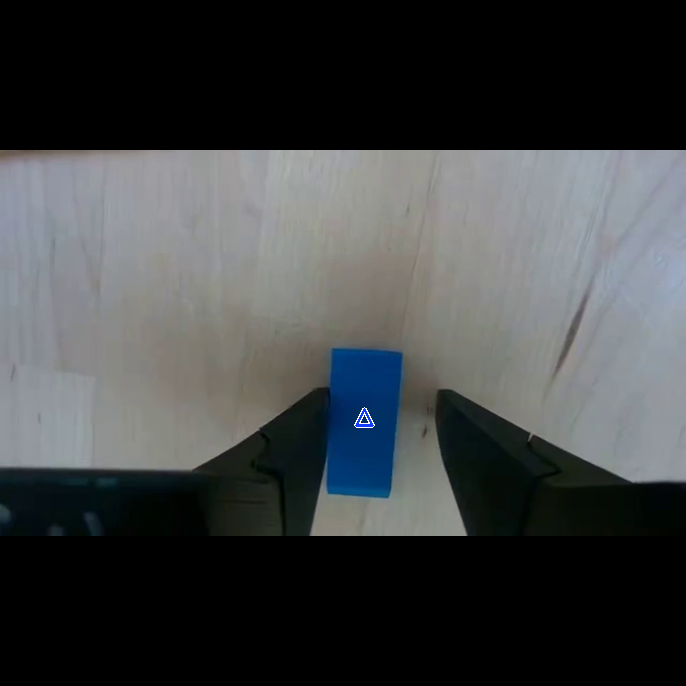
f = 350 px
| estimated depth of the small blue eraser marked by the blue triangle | 9 centimeters |
